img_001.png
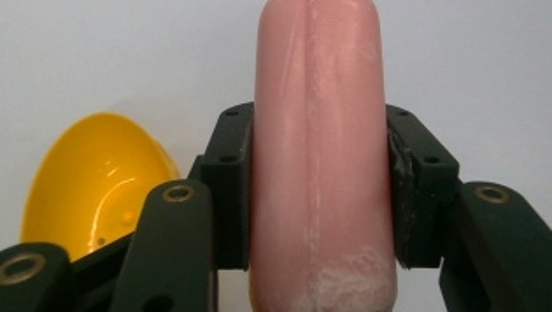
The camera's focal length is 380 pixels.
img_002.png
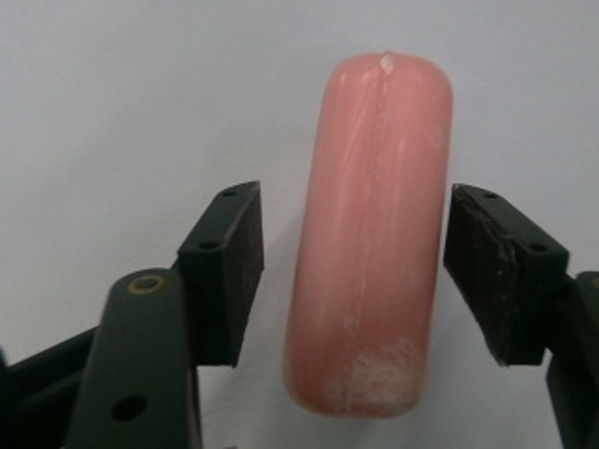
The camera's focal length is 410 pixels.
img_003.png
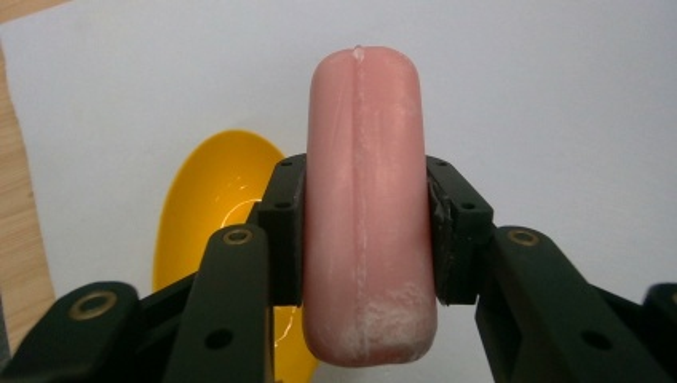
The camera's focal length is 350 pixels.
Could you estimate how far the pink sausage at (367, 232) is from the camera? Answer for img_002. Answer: around 8.1cm
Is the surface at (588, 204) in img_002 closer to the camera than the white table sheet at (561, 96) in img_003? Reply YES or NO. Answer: YES
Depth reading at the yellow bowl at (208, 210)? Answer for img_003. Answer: around 17.4cm
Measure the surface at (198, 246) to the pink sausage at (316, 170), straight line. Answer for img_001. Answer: around 2.9cm
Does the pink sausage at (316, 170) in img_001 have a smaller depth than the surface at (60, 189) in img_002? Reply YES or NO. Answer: YES
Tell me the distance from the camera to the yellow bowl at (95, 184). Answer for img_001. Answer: around 19.5cm
